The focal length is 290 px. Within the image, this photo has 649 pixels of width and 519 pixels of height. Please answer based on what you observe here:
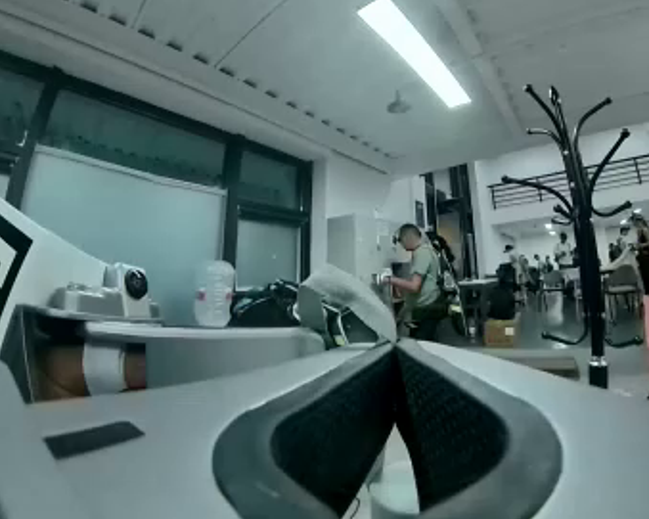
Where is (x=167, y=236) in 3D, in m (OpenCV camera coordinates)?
(-1.336, -0.154, 2.417)

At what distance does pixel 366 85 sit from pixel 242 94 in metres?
1.12

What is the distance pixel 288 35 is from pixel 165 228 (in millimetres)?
1822

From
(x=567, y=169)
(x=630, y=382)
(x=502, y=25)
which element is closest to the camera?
(x=567, y=169)

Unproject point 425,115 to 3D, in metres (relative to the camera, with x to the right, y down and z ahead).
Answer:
(1.027, -1.494, 2.621)

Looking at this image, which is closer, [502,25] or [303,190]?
[502,25]

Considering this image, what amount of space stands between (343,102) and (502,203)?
3.72 m

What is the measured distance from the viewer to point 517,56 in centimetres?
153.1

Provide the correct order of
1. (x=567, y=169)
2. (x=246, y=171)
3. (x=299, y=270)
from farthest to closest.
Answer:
(x=299, y=270)
(x=246, y=171)
(x=567, y=169)

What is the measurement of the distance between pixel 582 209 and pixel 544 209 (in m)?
5.04

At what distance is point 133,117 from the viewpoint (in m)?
2.16

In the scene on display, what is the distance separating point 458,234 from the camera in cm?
451.9

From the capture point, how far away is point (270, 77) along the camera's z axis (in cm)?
220.5

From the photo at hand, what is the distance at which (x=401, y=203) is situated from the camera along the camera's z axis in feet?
13.59

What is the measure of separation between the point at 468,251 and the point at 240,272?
3.64 metres

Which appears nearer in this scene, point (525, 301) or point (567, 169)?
point (567, 169)

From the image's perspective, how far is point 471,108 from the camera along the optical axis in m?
2.35

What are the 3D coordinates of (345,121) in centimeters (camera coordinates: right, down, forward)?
(18.6, -148.6, 289.6)

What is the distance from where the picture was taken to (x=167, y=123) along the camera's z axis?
2.33 meters

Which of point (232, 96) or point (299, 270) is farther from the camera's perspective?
point (299, 270)

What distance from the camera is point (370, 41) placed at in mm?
1664

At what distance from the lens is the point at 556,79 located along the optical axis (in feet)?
5.48

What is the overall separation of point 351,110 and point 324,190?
36.73 inches
